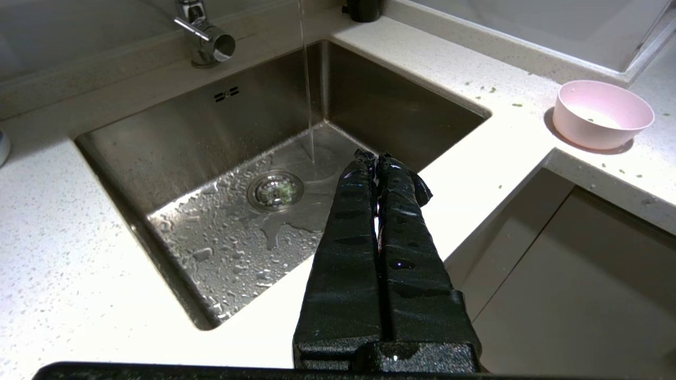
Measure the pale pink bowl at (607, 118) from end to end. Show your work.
Physical span ≈ 12.6 cm
Opposite edges: (555, 104), (644, 128)
Span in pixels = √((644 - 555)² + (128 - 104)²) = 92 px
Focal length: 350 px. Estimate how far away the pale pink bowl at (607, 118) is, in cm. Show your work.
Depth = focal length × physical span / span in pixels = 350 × 12.6 / 92 = 47.9 cm
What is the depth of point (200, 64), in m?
0.627
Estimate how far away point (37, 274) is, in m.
0.345
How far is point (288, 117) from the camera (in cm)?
78.1
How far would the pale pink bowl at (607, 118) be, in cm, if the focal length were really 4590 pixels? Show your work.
Depth = focal length × physical span / span in pixels = 4590 × 12.6 / 92 = 628.6 cm
